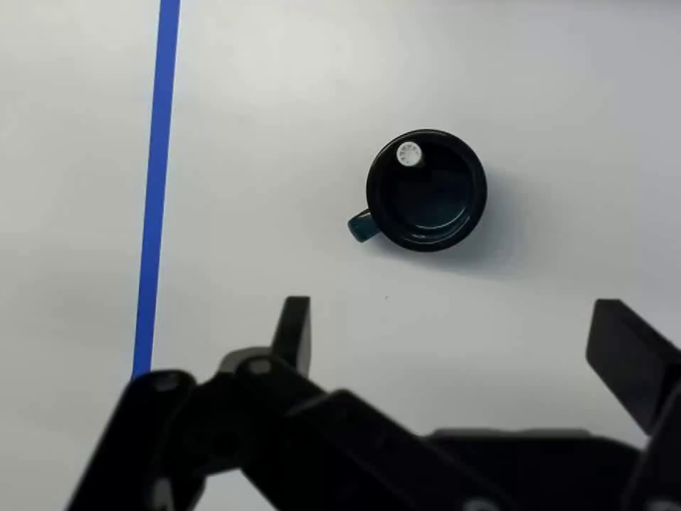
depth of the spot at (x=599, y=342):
15.3 centimeters.
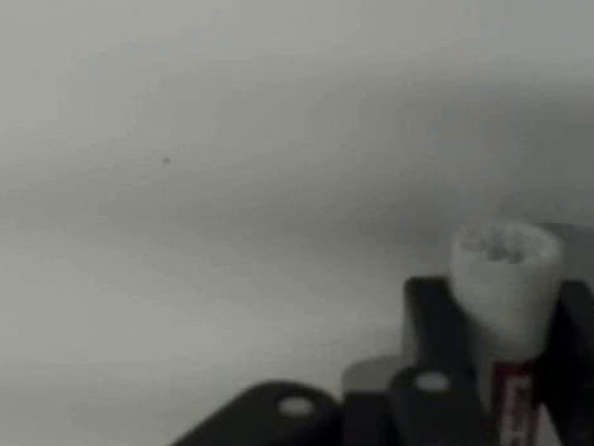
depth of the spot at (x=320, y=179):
17.1 centimeters.
